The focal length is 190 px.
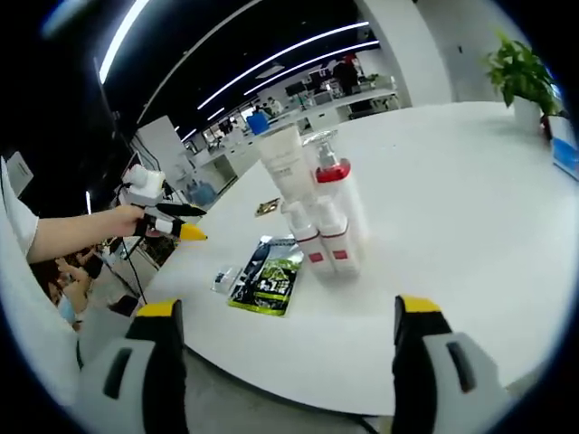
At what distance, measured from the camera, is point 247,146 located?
2.696 metres

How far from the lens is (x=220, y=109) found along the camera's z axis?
4625 millimetres

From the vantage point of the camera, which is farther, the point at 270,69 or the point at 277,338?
the point at 270,69

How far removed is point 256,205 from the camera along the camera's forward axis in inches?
21.51

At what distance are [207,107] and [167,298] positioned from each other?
5.652 metres

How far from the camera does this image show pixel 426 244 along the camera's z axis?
20.2cm

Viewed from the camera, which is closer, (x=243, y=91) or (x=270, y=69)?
(x=270, y=69)

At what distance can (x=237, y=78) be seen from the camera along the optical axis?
374.8 cm

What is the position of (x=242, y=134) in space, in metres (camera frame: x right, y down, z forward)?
(-0.806, -1.442, 3.048)

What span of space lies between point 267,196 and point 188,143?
5.595 metres

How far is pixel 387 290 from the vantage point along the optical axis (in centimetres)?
18.6

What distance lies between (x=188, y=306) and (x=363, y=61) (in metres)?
5.446

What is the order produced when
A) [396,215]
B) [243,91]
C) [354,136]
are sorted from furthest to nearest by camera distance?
[243,91] → [354,136] → [396,215]

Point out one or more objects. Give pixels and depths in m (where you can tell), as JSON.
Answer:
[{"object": "red collar", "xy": [334, 172], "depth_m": 0.195}, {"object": "white table", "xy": [452, 209]}, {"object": "potted plant", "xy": [520, 72]}, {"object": "tall white tube", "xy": [282, 168], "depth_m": 0.216}, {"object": "blue box", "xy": [565, 155]}]

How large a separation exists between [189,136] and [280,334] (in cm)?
596.1

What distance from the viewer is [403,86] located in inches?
66.67

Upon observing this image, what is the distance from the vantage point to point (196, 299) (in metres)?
0.319

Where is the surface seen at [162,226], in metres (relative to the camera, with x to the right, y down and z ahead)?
(-0.223, 0.018, 0.284)
